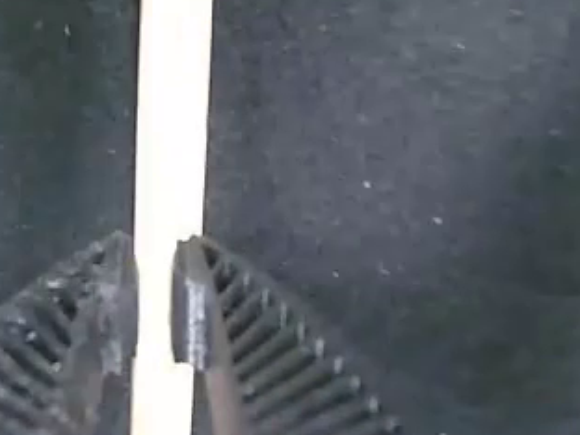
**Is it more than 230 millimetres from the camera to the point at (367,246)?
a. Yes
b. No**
b

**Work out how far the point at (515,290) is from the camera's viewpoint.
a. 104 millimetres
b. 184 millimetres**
b

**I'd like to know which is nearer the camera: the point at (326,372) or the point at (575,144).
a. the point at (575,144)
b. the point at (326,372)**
b

